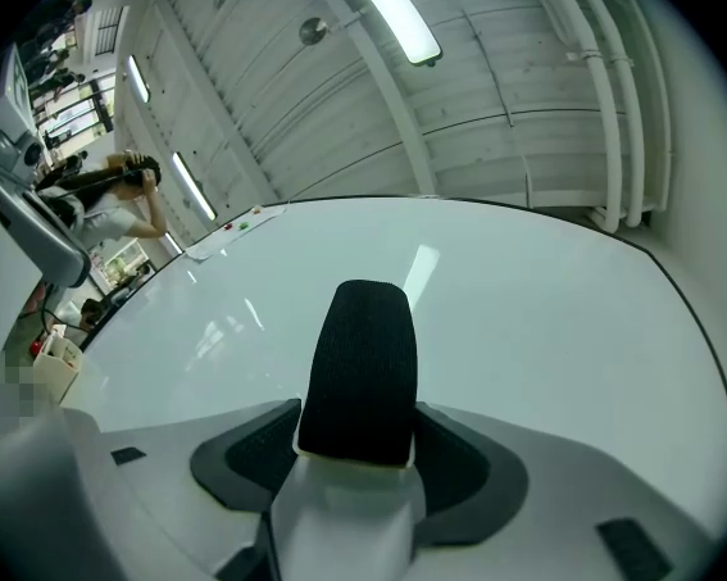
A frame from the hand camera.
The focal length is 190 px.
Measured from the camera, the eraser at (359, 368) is 0.09 m away.
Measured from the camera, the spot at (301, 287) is 0.22 m away.
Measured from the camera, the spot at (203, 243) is 0.46 m away.
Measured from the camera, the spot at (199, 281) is 0.28 m away.
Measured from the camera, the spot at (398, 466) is 0.07 m away.
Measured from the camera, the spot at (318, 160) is 1.67 m away.
